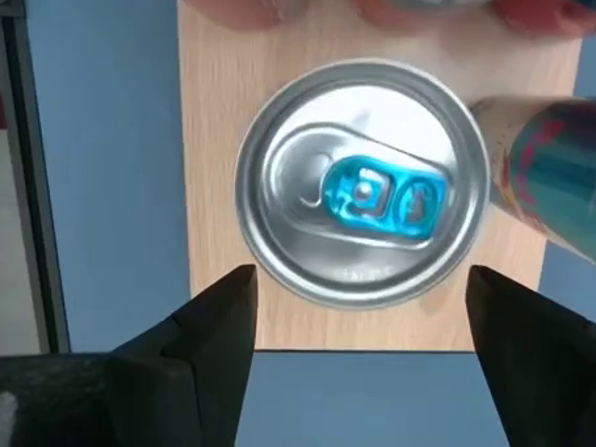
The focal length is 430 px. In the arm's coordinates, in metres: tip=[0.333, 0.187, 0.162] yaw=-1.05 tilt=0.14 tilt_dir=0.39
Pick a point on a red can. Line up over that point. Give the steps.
Red can: at (561, 5)
Where the gripper would land: (369, 283)
Gap right in the image ≈ 0.075 m
Gap up in the image ≈ 0.082 m
Image right, in the arm's axes = (cos(yaw), sin(yaw)) = (cos(-1.05), sin(-1.05)) = (0.498, -0.867)
Image up, in the arm's axes = (-sin(yaw), cos(yaw)) = (0.867, 0.498)
Move = gap right × image right + gap up × image up = 0.075 × (0.498, -0.867) + 0.082 × (0.867, 0.498) = (0.108, -0.024) m
Goal = tip + move = (0.333, 0.187) + (0.108, -0.024) = (0.441, 0.163) m
Distance to move = √(0.108² + (-0.024)²) = 0.111 m
Lined up before moving (within 0.02 m)? 0.111 ≥ 0.02, so no
